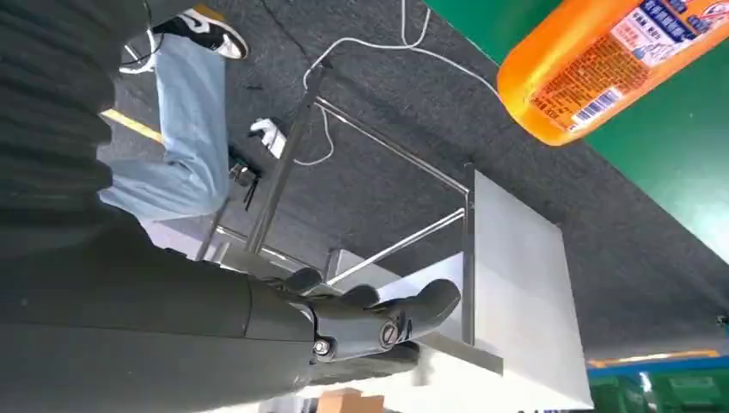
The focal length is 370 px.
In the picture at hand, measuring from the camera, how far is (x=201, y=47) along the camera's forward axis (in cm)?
94.7

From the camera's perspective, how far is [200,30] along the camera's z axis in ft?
3.016

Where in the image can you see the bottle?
(602,60)

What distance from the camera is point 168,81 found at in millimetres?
902

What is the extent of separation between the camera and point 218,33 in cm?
93.7

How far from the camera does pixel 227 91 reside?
1138 mm

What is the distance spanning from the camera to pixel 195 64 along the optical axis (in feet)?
3.059

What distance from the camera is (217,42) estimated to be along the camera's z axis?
3.128 feet
